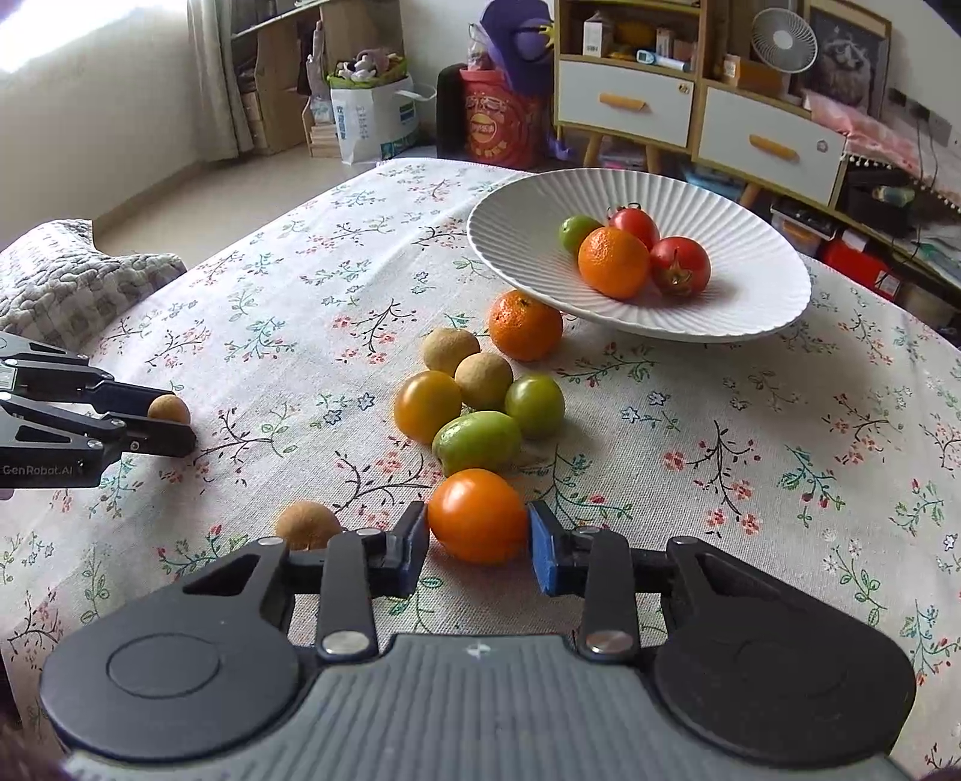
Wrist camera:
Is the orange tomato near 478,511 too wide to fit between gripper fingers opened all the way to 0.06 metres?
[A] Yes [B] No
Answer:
B
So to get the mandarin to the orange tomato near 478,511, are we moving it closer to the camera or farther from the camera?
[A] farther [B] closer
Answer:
B
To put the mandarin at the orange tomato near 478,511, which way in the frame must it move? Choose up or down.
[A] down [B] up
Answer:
A
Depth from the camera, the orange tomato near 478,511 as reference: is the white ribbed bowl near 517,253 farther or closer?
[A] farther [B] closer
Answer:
A
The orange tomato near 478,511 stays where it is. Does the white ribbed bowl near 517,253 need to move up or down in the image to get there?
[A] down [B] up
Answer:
A
